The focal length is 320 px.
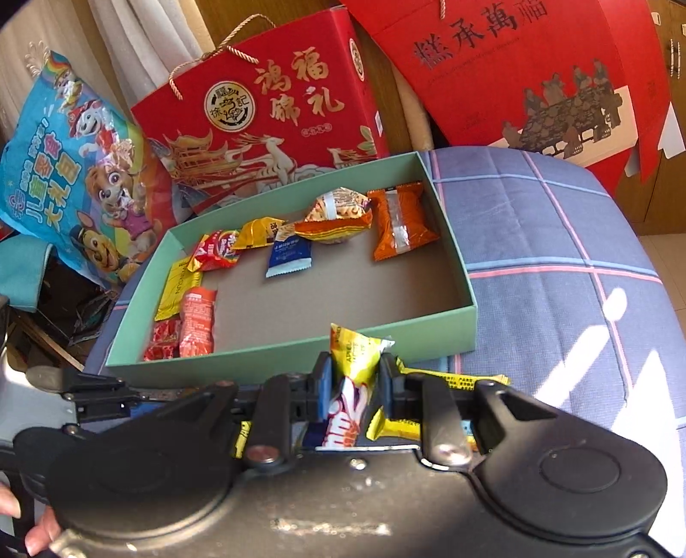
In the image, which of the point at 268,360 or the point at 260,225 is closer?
the point at 268,360

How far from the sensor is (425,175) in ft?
1.09

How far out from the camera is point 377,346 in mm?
141

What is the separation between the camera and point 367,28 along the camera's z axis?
325 mm

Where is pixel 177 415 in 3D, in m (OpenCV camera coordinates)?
(-0.048, 0.036, 0.071)

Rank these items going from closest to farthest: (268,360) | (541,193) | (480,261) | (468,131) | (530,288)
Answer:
(268,360), (530,288), (480,261), (541,193), (468,131)

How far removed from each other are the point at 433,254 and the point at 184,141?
0.37 metres

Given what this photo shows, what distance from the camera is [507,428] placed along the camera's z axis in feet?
0.20

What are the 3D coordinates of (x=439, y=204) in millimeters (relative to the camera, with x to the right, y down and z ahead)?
(78, -73, 283)

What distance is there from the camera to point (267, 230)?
0.38m

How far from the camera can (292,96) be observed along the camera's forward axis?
12.62 inches

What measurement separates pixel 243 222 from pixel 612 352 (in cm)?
45.9

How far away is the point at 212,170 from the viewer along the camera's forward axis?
0.41 metres

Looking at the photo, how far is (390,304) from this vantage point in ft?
0.95

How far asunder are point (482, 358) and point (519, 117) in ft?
1.29

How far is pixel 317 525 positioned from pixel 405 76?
1.576ft

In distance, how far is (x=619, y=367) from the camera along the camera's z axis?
0.19 meters

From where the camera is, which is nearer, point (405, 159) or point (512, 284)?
point (512, 284)

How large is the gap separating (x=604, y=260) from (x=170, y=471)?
14.82 inches

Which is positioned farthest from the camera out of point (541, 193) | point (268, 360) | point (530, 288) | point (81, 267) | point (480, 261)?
point (81, 267)

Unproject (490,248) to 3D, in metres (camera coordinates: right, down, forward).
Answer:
(0.138, -0.036, 0.303)

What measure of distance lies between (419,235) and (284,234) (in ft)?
0.56

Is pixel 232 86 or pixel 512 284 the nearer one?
pixel 512 284
